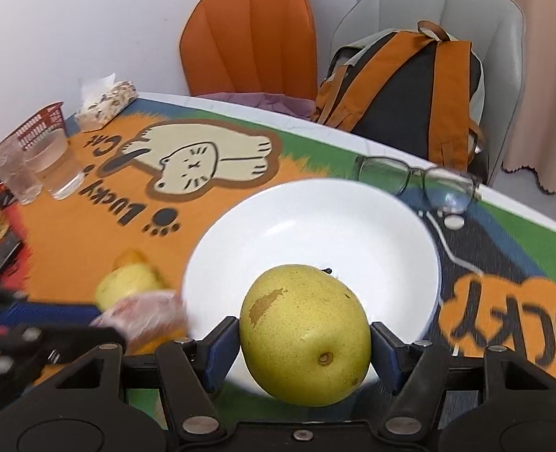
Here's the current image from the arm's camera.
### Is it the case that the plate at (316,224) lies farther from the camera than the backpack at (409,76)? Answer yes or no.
no

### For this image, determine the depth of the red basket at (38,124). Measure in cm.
68 centimeters

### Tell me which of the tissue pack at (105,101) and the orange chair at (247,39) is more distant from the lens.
the orange chair

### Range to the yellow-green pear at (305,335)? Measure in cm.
11 centimeters

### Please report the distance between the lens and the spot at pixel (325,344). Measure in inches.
4 inches

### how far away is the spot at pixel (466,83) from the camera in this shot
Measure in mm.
491 millimeters

